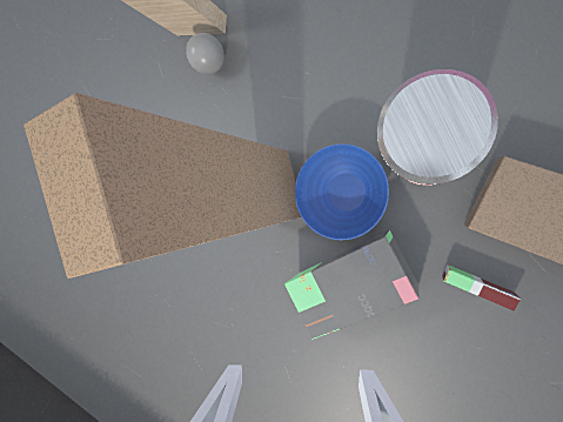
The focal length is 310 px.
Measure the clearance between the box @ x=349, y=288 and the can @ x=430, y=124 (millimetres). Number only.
51
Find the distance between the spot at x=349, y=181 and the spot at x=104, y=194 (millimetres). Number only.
233
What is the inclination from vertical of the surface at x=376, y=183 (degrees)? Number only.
41
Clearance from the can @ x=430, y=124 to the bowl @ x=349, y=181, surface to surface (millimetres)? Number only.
8
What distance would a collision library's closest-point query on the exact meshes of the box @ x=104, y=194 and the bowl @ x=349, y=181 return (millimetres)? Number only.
7
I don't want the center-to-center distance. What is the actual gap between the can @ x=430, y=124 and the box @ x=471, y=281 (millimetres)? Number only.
78
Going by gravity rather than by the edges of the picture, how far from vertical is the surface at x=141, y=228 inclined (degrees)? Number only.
0
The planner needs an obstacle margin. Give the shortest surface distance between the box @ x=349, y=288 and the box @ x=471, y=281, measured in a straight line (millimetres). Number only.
23
